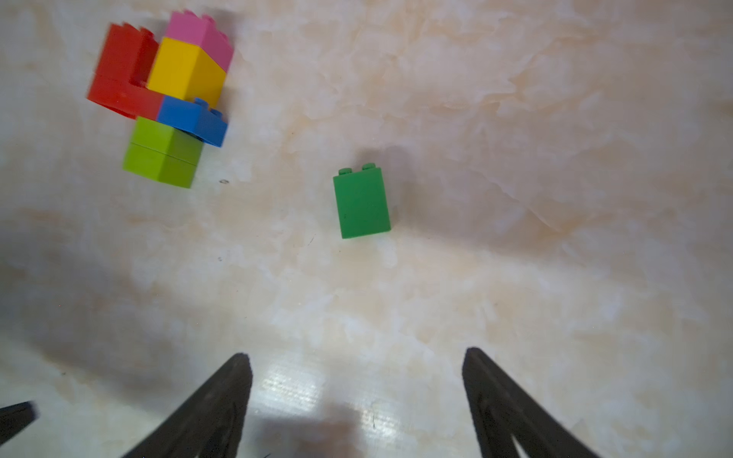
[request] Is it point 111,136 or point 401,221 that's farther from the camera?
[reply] Probably point 111,136.
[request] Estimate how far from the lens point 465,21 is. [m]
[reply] The camera is 0.195m from point 465,21.
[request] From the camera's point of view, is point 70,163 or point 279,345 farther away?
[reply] Point 70,163.
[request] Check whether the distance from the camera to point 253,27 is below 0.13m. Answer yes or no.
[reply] No
